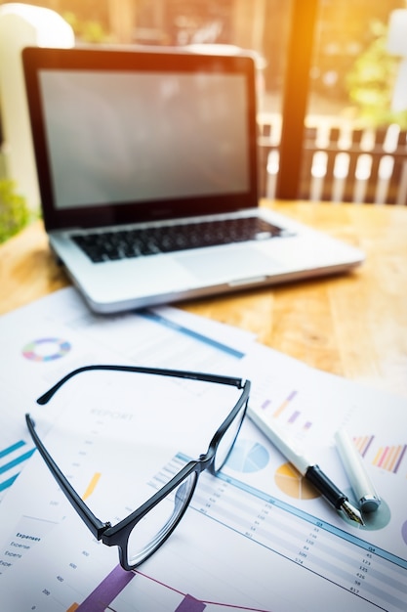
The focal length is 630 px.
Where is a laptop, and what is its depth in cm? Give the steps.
Location: (160, 177)
Edges: (22, 54), (274, 283)
Span in the image = √((274 - 22)² + (283 - 54)²) = 341 px
True span ≈ 33.6 cm
Depth = focal length × true span / span in the image = 630 × 33.6 / 341 = 62.1 cm
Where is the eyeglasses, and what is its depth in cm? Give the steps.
Location: (164, 500)
Edges: (98, 539), (236, 378)
Span in the image = √((236 - 98)² + (539 - 378)²) = 212 px
True span ≈ 10.9 cm
Depth = focal length × true span / span in the image = 630 × 10.9 / 212 = 32.4 cm
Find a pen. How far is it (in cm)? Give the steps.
Location: (307, 469)
Edges: (248, 410), (363, 524)
Span in the image = √((363 - 248)² + (524 - 410)²) = 162 px
True span ≈ 9.1 cm
Depth = focal length × true span / span in the image = 630 × 9.1 / 162 = 35.4 cm
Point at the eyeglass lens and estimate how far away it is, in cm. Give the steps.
Location: (158, 522)
Edges: (127, 562), (196, 475)
Span in the image = √((196 - 127)² + (562 - 475)²) = 111 px
True span ≈ 5.8 cm
Depth = focal length × true span / span in the image = 630 × 5.8 / 111 = 32.9 cm
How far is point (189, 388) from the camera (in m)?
0.429
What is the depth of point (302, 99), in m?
0.886
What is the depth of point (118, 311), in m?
0.510
